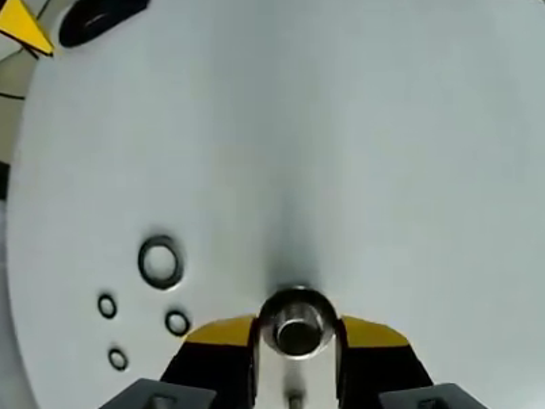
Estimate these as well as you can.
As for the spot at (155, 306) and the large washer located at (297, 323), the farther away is the spot at (155, 306).
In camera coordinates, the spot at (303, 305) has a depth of twelve centimetres.
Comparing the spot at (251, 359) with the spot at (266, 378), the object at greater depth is the spot at (266, 378).
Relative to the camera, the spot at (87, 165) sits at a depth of nineteen centimetres.
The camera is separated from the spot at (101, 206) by eighteen centimetres.
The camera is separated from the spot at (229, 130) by eighteen centimetres.
